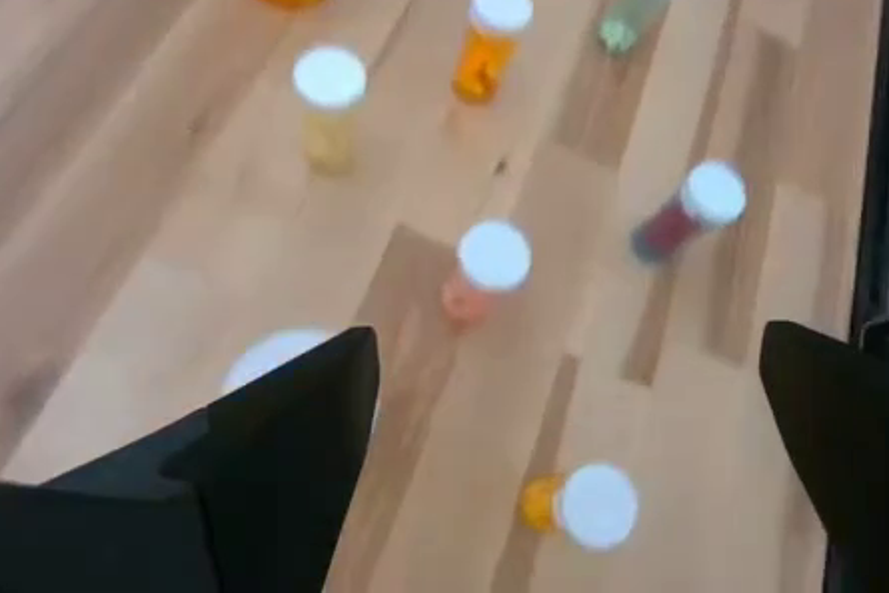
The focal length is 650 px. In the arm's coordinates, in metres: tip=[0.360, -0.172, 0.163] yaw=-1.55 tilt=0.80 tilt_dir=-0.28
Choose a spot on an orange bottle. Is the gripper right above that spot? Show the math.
Orange bottle: at (584, 504)
Spot straight below the gripper: (413, 447)
Offset right in the image ~ 0.048 m
Offset up in the image ~ -0.022 m
Image right, in the arm's axes = (cos(yaw), sin(yaw)) = (cos(-1.55), sin(-1.55)) = (0.021, -1.000)
Image up, in the arm's axes = (-sin(yaw), cos(yaw)) = (1.000, 0.021)
Move = offset right * image right + offset up * image up = 0.048 * (0.021, -1.000) + (-0.022) * (1.000, 0.021) = (-0.021, -0.048) m
Target = tip + move = (0.360, -0.172) + (-0.021, -0.048) = (0.339, -0.220) m
Length of the move = sqrt((-0.021)**2 + (-0.048)**2) = 0.052 m
Lined up (within 0.02 m)? 0.052 >= 0.02, so no
